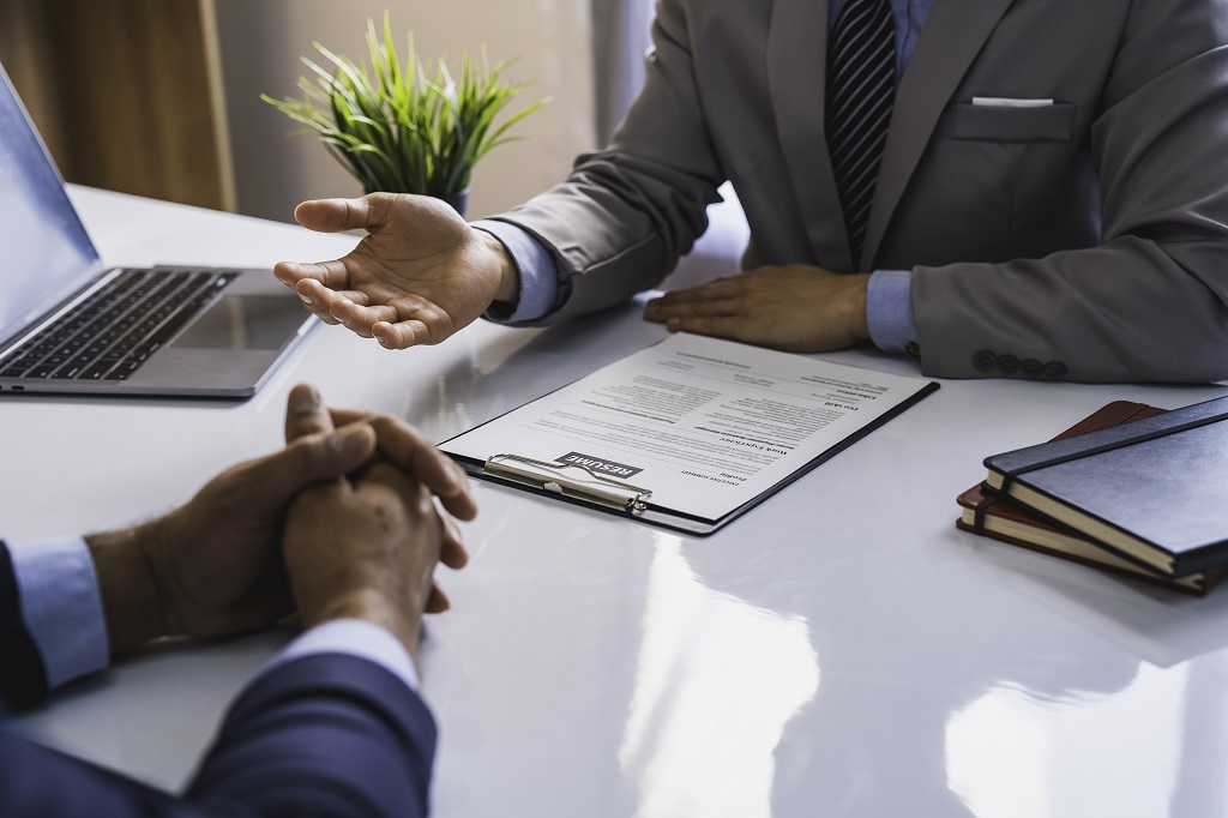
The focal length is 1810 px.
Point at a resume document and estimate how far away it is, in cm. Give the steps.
Position in the image: (687, 429)
Edges: (449, 452), (934, 386)
Span in pixels = √((934 − 449)² + (452 − 386)²) = 489 px
Physical span ≈ 35.9 cm
Depth = focal length × physical span / span in pixels = 1810 × 35.9 / 489 = 132.9 cm
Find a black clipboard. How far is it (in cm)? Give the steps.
Position in the image: (643, 493)
Edges: (465, 470), (937, 386)
Span in pixels = √((937 − 465)² + (470 − 386)²) = 479 px
Physical span ≈ 32.5 cm
Depth = focal length × physical span / span in pixels = 1810 × 32.5 / 479 = 122.8 cm
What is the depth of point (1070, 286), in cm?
145.4
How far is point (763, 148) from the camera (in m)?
1.732
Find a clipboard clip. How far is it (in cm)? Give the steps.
Position in the image: (569, 486)
Edges: (485, 462), (648, 504)
Span in pixels = √((648 − 485)² + (504 − 462)²) = 168 px
Physical span ≈ 11.3 cm
Depth = focal length × physical span / span in pixels = 1810 × 11.3 / 168 = 121.7 cm
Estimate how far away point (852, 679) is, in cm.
103.0
